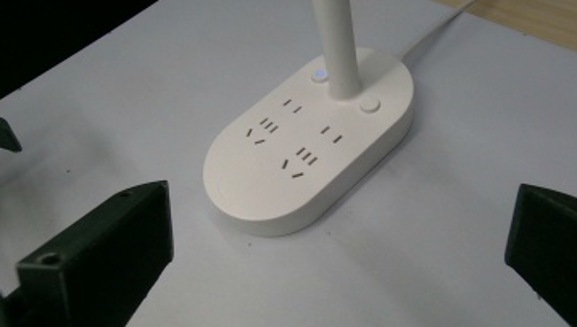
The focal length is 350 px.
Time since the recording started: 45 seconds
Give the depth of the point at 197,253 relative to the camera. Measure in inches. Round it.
Estimated at 10 inches.
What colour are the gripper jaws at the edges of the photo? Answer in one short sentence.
The gripper jaws are a very dark, blackish green.
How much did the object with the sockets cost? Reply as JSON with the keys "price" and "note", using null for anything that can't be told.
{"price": null, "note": "The photo can't show what it cost."}
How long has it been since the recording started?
45 seconds
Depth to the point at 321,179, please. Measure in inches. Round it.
The camera is 9 inches from the point at 321,179.
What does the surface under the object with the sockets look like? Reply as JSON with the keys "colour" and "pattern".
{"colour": "light grey", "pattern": "plain"}
